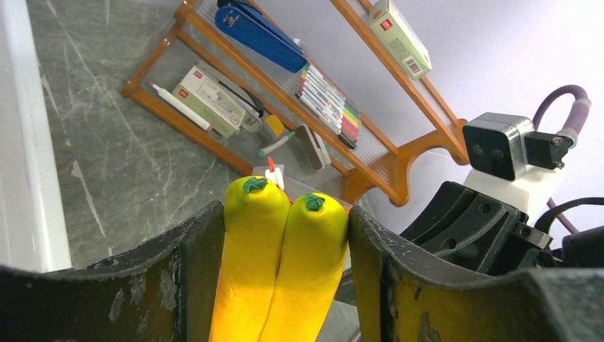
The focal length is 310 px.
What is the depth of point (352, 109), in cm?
57.3
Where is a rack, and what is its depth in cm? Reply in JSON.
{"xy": [380, 160], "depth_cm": 61.0}
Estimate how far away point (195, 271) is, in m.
0.101
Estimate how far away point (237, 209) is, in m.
0.126
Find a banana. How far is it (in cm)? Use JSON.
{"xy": [315, 246], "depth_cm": 12.8}
